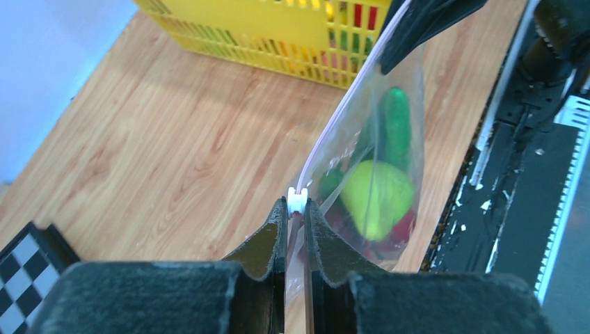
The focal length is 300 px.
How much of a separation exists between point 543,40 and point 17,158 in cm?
89.6

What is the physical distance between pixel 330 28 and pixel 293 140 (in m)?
0.185

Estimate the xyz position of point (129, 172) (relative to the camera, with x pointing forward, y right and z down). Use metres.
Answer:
(0.522, -0.299, 0.005)

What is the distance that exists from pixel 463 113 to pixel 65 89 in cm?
73.9

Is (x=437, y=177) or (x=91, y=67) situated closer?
(x=437, y=177)

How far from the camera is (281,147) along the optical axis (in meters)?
0.486

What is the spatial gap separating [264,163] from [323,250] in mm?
403

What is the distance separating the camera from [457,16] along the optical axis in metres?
0.186

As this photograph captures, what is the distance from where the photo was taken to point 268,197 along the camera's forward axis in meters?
0.464

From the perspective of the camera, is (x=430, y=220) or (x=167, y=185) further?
(x=167, y=185)

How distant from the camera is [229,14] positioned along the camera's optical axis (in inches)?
15.39

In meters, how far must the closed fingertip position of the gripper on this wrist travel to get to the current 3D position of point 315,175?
0.021

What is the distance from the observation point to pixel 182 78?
564mm

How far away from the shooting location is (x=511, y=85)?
1.461 feet

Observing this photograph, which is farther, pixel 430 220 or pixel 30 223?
pixel 30 223

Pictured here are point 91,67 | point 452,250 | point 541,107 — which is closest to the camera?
point 452,250

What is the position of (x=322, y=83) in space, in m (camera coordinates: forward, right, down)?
(0.506, 0.037, -0.145)

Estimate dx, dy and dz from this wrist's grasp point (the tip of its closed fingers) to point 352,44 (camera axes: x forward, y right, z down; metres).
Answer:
(0.207, 0.063, -0.167)

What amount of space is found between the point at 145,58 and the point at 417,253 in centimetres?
60.7

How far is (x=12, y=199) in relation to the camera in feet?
1.806

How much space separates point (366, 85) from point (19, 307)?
0.583 metres

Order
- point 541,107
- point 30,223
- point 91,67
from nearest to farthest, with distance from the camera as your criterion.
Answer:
point 541,107, point 30,223, point 91,67

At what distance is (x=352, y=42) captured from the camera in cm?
35.5

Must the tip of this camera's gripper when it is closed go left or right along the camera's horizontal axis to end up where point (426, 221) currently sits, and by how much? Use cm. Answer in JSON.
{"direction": "right", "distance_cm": 17.4}

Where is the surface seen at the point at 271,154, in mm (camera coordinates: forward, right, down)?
(485, -46, -24)

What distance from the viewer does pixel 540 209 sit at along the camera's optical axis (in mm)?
390

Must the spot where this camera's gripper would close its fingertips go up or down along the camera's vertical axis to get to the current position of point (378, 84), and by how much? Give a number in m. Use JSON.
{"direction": "up", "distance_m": 0.071}
